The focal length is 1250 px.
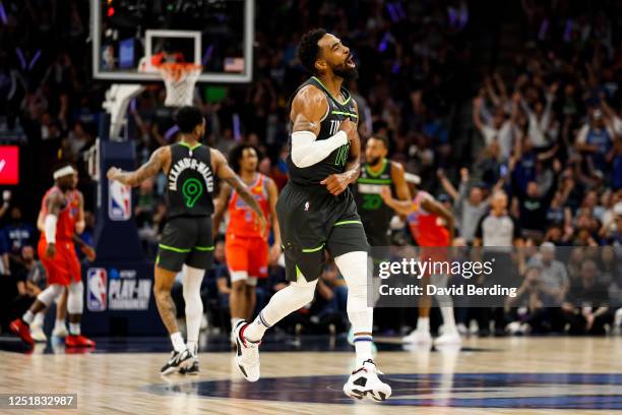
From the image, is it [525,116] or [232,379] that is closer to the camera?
[232,379]

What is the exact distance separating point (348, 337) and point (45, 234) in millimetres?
3905

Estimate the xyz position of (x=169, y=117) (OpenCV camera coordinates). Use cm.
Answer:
(-248, -157, 2177)

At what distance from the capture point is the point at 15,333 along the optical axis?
1466cm

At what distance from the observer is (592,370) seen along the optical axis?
1176 centimetres

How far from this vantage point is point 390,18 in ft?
87.5

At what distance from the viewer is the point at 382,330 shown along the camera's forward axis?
59.5ft

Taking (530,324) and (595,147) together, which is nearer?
(530,324)

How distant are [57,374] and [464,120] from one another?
16.2m

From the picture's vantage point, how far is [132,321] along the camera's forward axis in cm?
1614

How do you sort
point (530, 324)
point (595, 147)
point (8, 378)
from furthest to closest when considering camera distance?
point (595, 147), point (530, 324), point (8, 378)

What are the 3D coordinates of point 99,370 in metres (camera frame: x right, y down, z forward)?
(-1.91, 1.47, 11.24)

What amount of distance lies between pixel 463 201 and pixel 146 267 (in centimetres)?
662

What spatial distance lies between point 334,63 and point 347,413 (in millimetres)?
2392

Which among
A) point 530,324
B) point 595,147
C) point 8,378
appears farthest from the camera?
point 595,147

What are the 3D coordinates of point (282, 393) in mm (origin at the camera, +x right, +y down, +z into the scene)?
(-221, 1418, 9531)

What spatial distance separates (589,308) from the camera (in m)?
18.6

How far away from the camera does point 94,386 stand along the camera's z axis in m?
9.88

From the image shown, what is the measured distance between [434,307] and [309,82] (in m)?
9.56

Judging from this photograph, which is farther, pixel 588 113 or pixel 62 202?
pixel 588 113

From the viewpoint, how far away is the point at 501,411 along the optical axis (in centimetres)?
834

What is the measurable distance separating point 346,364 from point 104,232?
16.4 ft

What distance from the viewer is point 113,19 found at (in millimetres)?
15844
